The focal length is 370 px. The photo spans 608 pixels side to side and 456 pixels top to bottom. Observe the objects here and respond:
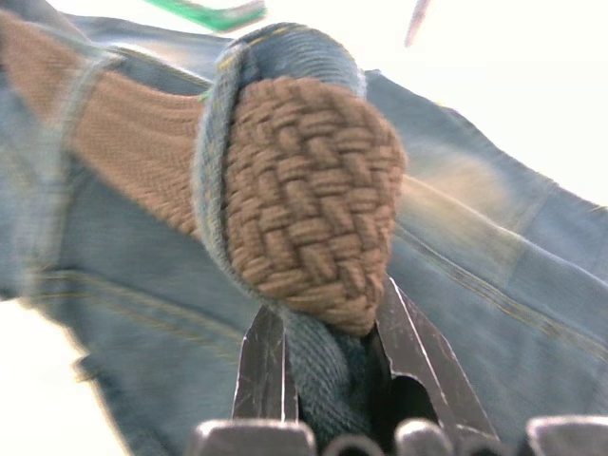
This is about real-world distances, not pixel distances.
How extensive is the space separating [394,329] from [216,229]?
37 mm

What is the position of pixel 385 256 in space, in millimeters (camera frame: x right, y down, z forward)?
(14, 5, 67)

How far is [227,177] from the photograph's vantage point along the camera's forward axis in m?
0.066

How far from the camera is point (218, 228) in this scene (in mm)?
66

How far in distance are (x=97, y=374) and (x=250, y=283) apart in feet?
0.364

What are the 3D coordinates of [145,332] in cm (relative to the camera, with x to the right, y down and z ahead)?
(-5.5, 3.6, 12.9)

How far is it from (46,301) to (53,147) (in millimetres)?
56

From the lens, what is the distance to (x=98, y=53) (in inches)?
5.09

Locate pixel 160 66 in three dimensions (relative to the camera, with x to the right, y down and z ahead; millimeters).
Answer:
(-56, -62, 142)

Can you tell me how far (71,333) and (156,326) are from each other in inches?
1.28

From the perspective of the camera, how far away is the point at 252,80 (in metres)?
0.068

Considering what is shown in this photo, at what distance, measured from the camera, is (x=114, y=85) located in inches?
4.57

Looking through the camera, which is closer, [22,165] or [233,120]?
[233,120]

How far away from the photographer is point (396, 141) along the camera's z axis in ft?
0.222

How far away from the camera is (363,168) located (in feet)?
0.207

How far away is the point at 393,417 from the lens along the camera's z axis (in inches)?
2.43

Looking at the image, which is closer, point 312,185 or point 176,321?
point 312,185

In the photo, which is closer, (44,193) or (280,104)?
(280,104)

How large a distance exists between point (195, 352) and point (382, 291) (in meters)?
0.087

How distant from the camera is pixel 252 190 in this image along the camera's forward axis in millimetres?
63
